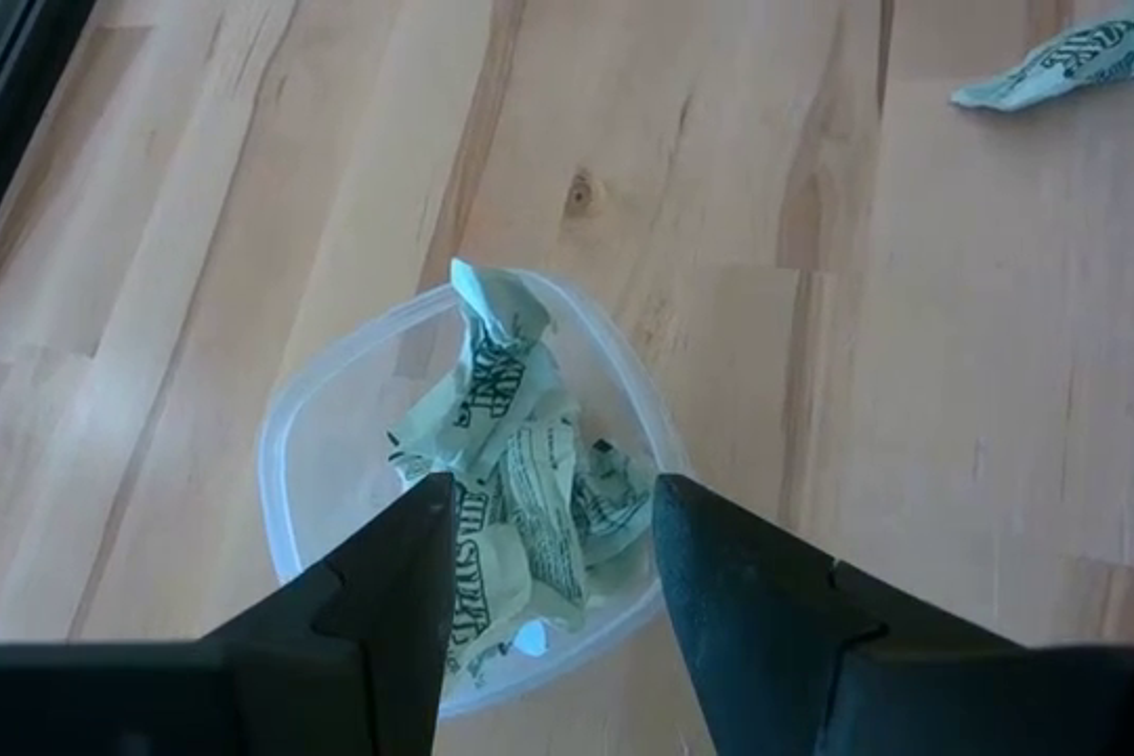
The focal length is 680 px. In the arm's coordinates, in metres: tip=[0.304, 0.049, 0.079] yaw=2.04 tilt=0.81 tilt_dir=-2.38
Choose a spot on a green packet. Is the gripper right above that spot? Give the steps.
Green packet: pixel (1107, 51)
Going straight down, the gripper lands at: (610, 561)
Gap right in the image ≈ 0.134 m
Gap up in the image ≈ 0.118 m
Image right, in the arm's axes = (cos(yaw), sin(yaw)) = (cos(2.04), sin(2.04)) = (-0.452, 0.892)
Image up, in the arm's axes = (-sin(yaw), cos(yaw)) = (-0.892, -0.452)
Move = gap right * image right + gap up * image up = 0.134 * (-0.452, 0.892) + 0.118 * (-0.892, -0.452) = (-0.166, 0.066) m
Target = tip + move = (0.304, 0.049) + (-0.166, 0.066) = (0.138, 0.115) m
Distance to move = sqrt((-0.166)^2 + 0.066^2) = 0.179 m
Lined up (within 0.02 m)? 0.179 >= 0.02, so no
